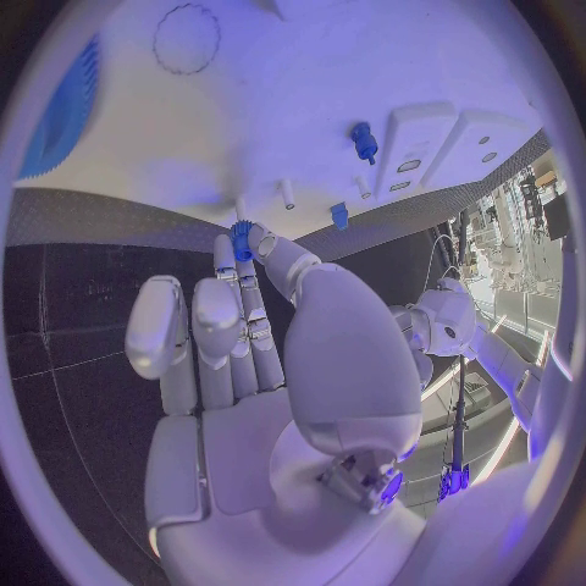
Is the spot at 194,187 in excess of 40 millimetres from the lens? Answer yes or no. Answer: Yes
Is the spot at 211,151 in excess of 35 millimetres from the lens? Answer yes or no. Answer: Yes
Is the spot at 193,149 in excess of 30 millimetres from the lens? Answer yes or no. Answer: Yes
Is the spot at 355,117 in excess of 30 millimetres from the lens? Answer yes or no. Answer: Yes
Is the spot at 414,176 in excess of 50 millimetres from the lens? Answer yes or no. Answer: Yes
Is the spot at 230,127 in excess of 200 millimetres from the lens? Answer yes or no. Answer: No
